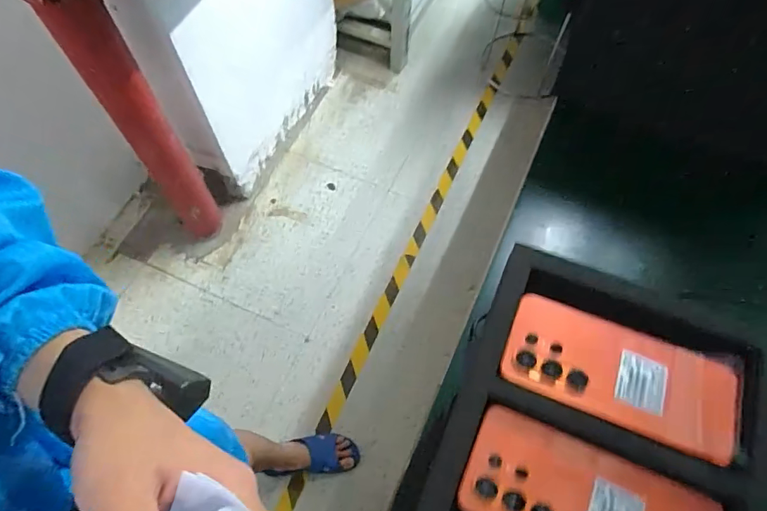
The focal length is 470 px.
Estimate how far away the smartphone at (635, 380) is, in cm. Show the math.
Edge pixels: (508, 338), (739, 419)
Physical span parallel to the image plane: about 19.0 cm
Span in pixels = sqrt((739 - 508)^2 + (419 - 338)^2) = 245 px
Depth = focal length * physical span / span in pixels = 470 * 19.0 / 245 = 36.4 cm
